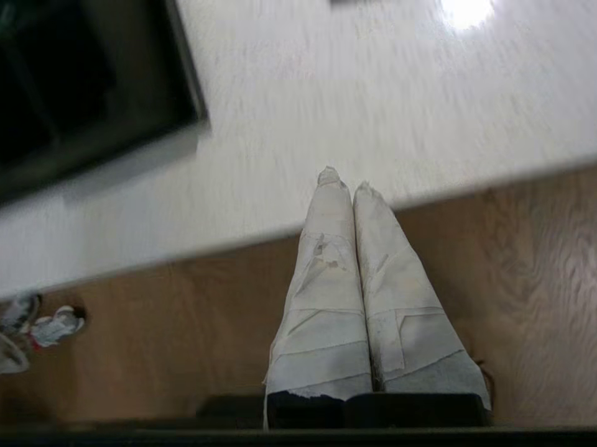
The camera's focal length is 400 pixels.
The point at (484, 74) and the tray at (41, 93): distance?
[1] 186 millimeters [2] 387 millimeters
[2]
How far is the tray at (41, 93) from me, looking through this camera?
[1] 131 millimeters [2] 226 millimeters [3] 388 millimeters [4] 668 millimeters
[3]
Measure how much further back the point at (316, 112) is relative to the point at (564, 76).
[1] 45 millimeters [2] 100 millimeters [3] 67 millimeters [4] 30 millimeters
[3]
